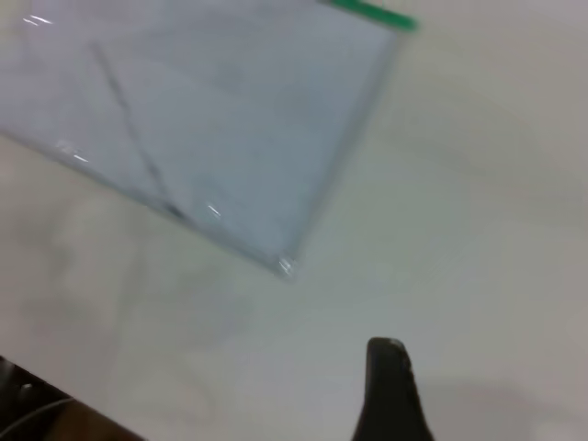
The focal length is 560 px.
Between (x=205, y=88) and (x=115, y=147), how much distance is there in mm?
88

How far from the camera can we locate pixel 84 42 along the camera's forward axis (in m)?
0.488

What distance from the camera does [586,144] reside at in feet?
1.393

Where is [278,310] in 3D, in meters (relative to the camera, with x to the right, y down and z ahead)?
(-0.008, 0.063, 0.413)

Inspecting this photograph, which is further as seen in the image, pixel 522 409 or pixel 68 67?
pixel 68 67

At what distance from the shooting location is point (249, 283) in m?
0.421

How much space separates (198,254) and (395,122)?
18.6cm

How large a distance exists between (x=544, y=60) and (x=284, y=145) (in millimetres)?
216

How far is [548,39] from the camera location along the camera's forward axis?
0.450 m

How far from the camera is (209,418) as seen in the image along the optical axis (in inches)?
15.65

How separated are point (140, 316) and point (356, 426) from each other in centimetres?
35.6

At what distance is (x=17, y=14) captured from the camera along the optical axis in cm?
50.2

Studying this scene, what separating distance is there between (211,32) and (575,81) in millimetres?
296

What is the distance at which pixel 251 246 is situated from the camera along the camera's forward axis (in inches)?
16.85

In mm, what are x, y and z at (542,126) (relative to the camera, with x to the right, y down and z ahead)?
(194, -76, 432)

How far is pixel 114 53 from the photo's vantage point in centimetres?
48.3

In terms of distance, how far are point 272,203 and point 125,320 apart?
0.142m

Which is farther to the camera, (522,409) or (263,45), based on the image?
(263,45)

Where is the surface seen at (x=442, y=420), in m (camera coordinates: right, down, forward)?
(0.104, 0.133, 0.382)

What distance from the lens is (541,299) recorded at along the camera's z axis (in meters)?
0.398
